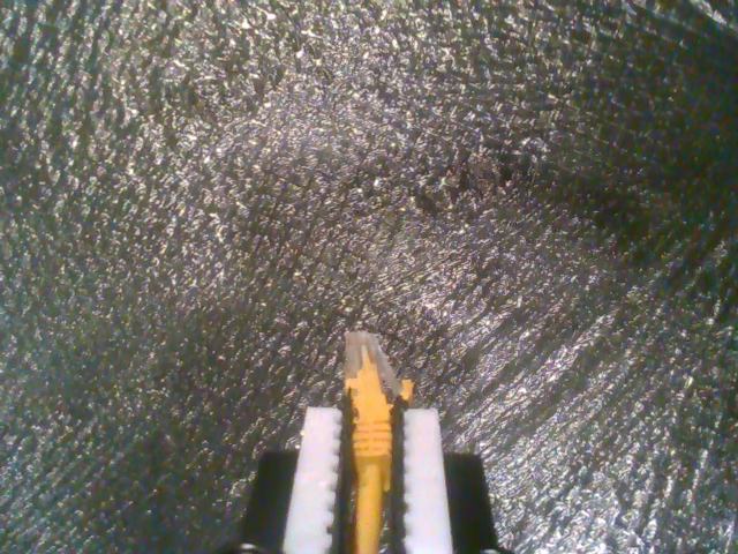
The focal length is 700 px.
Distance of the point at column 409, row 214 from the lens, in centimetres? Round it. 32 cm
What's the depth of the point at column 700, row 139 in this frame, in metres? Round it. 0.32 m
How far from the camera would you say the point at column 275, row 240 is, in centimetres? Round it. 32 cm
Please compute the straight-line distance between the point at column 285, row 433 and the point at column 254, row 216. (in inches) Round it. 5 in
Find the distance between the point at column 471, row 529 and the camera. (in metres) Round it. 0.18 m
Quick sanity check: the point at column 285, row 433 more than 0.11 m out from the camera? Yes
